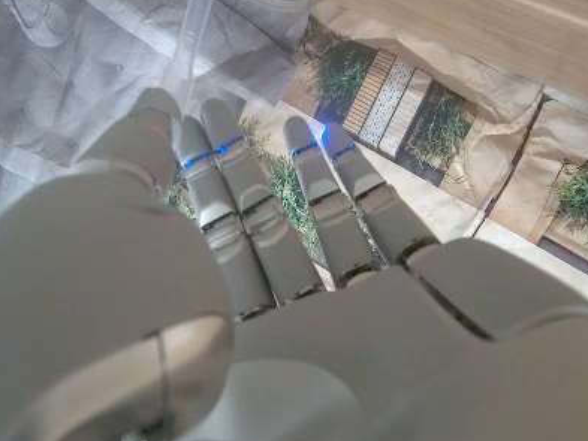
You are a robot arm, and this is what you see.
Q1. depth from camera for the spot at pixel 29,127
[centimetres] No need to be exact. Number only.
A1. 61

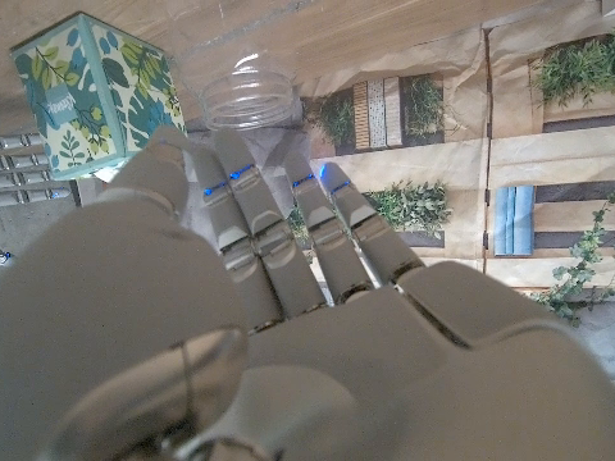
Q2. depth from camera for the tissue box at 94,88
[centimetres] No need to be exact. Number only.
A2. 29

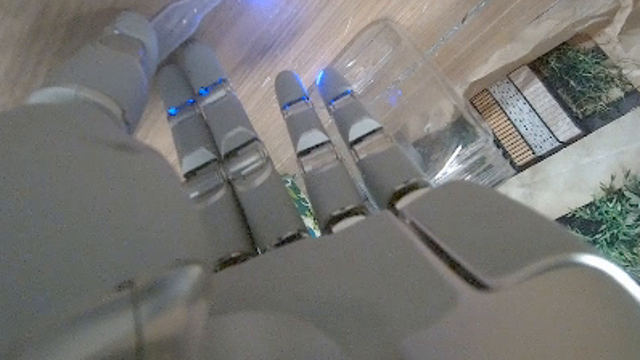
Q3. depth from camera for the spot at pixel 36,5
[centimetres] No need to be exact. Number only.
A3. 10

